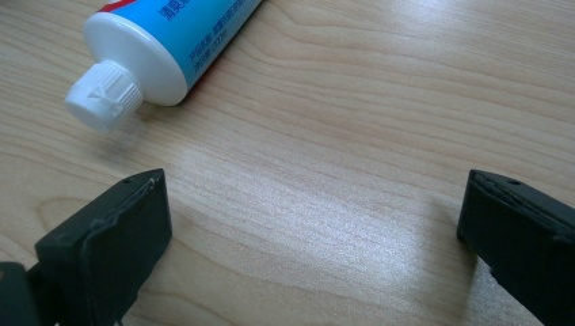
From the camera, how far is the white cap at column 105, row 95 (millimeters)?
The white cap at column 105, row 95 sits about 90 millimeters away.
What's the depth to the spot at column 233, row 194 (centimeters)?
Its depth is about 10.5 centimeters.
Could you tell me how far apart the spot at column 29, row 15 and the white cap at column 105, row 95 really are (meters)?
Estimated: 0.107 meters.
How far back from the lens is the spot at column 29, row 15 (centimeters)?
It's 14.7 centimeters away.
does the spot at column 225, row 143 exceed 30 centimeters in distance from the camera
No.
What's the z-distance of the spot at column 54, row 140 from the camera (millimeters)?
It's 115 millimeters away.
